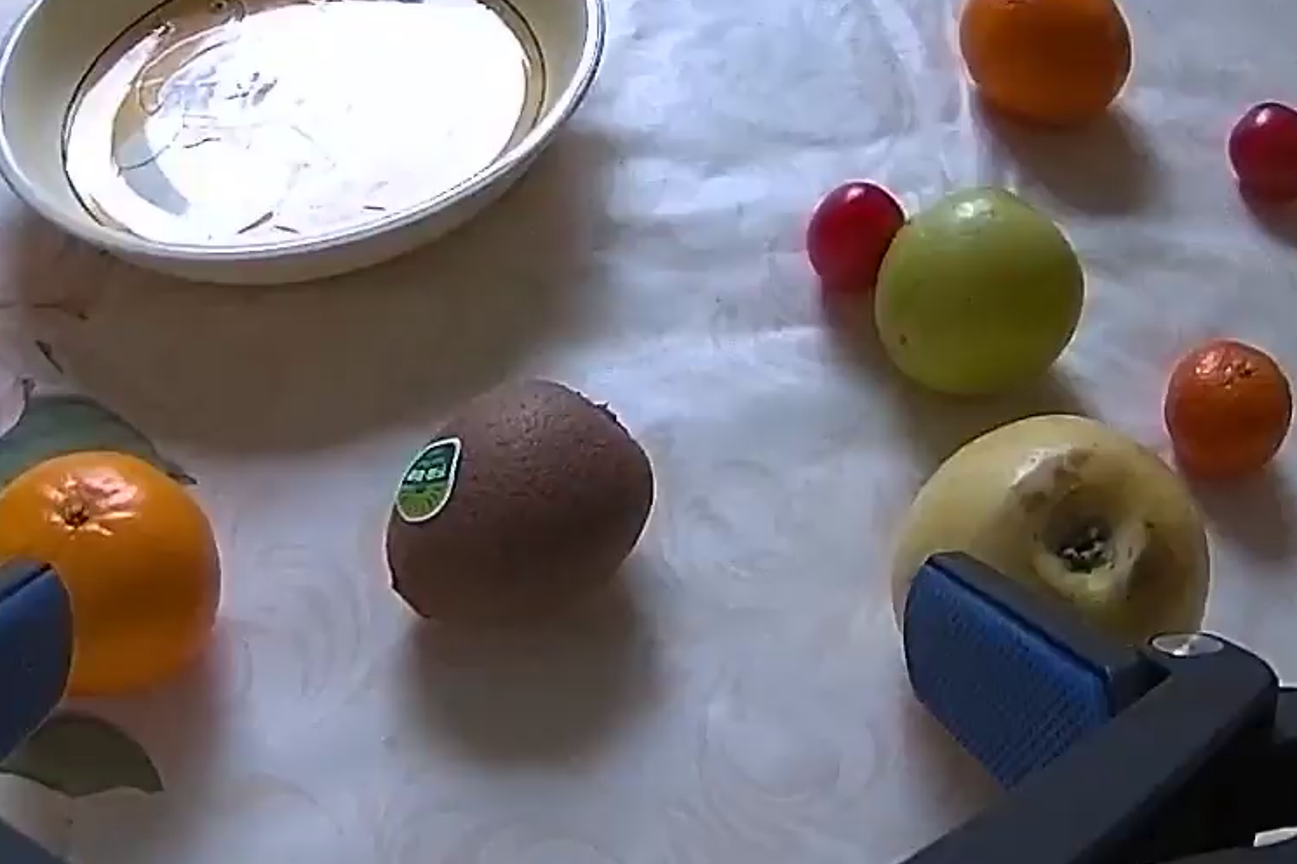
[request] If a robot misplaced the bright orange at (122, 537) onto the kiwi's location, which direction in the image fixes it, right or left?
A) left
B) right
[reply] A) left
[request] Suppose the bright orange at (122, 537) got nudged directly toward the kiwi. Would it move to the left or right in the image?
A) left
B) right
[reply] B) right
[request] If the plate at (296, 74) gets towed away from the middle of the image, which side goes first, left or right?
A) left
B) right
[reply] A) left
